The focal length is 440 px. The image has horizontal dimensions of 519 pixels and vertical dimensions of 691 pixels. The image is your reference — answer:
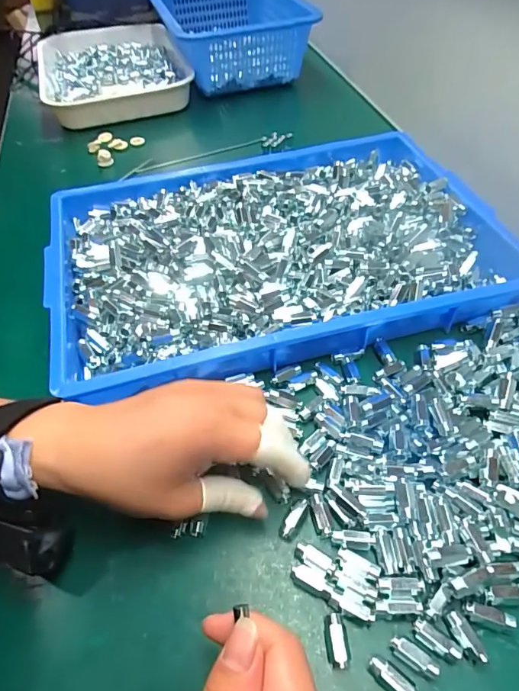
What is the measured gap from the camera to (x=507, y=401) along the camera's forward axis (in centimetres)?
33.9

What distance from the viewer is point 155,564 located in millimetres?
282

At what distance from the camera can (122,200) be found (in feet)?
1.650

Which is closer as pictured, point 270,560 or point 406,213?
point 270,560

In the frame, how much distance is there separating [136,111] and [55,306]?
46.6 cm

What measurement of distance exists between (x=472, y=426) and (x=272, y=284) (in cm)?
19.9

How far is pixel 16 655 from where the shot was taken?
0.245m

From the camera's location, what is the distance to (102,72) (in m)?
0.838

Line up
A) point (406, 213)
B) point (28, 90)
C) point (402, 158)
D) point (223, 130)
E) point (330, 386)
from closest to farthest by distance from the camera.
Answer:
point (330, 386), point (406, 213), point (402, 158), point (223, 130), point (28, 90)

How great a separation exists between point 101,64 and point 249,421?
86.2 centimetres

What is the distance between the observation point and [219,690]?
174 millimetres

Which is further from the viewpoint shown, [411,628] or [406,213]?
[406,213]

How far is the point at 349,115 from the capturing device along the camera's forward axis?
2.705 ft

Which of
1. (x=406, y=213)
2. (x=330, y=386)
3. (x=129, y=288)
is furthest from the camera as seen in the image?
(x=406, y=213)

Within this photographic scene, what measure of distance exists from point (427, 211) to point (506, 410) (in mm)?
227

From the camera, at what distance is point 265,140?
63.5cm

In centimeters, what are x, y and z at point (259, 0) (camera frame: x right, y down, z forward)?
(-0.1, -64.4, 88.3)

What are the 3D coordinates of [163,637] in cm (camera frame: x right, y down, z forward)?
(-5.7, 17.5, 25.0)

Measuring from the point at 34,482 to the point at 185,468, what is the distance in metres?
0.087

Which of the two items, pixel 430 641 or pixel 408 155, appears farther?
pixel 408 155

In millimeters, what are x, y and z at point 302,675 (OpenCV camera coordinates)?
(19, 143, 180)

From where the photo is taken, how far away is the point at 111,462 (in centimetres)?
23.9

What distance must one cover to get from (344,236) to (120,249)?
0.721 ft
